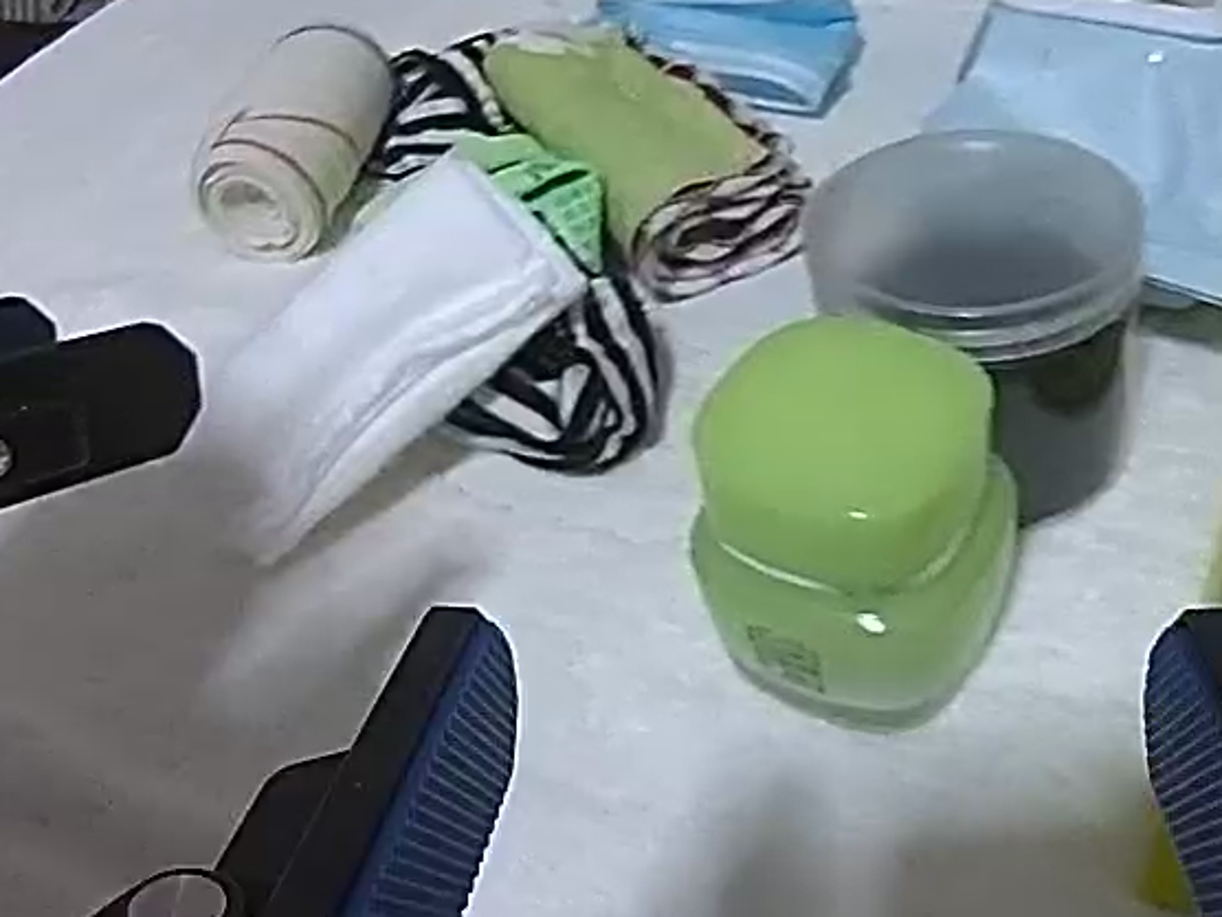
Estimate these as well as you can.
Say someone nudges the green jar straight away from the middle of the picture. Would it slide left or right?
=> Right.
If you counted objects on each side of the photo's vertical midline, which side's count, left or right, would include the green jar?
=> Right.
